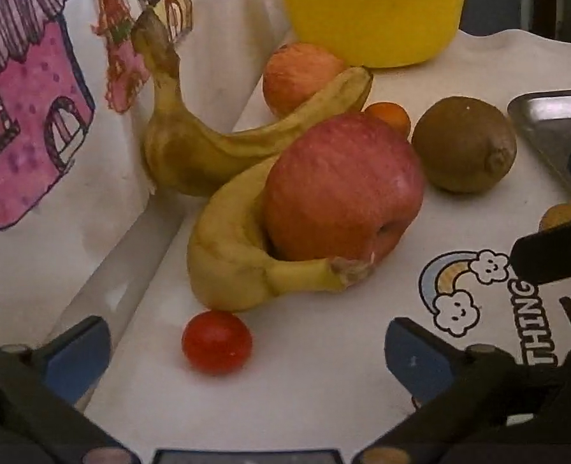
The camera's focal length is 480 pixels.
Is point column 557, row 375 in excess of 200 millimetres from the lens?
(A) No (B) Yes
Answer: A
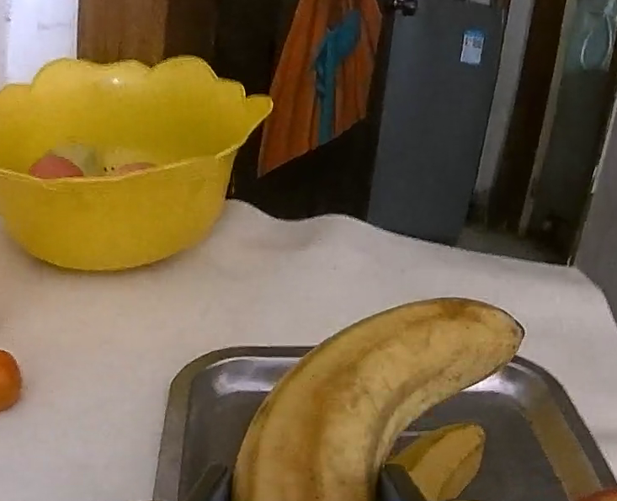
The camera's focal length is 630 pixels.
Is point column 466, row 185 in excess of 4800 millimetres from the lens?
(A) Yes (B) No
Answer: B
